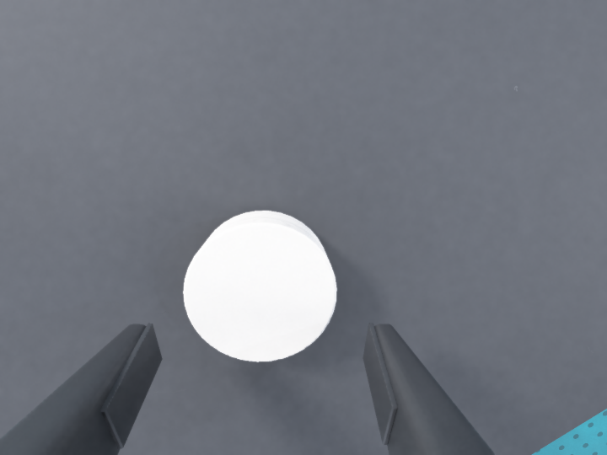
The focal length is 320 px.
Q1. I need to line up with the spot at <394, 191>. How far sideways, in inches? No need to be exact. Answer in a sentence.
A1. Measured sideways from the fingers, the position of the spot at <394, 191> is 2 in to the right.

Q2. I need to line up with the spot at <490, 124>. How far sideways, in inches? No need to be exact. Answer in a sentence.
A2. Measured sideways from the fingers, the position of the spot at <490, 124> is 3 in to the right.

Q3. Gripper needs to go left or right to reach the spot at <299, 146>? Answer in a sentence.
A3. Aligning the TCP with the spot at <299, 146> requires a shift to the right.

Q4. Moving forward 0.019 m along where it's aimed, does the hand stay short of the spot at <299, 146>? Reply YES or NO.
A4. YES.

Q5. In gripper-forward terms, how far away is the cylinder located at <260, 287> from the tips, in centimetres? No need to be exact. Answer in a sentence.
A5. Counting only the direction the gripper points, the cylinder located at <260, 287> is ahead of the jaw tips by 1 cm.

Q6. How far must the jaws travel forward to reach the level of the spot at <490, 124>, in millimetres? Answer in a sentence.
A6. Along the gripper's pointing direction, the spot at <490, 124> lies ahead of the fingertips by 49 mm.

